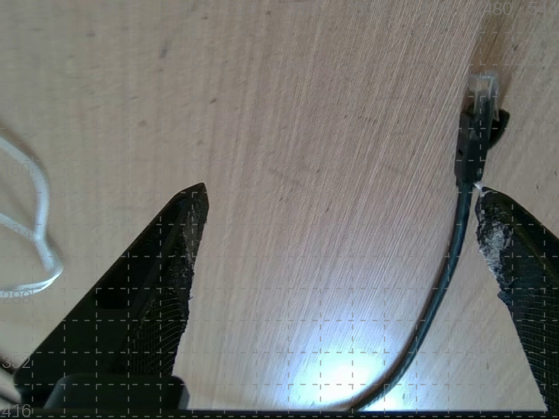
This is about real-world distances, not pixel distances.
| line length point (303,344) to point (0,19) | 0.228 metres |
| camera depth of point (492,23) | 0.126 metres |
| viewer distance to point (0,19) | 0.188 metres |
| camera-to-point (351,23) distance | 0.142 metres |
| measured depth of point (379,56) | 0.144 metres |
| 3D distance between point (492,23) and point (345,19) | 0.053 metres |
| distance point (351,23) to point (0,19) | 0.166 metres |
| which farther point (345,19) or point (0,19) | Point (0,19) |
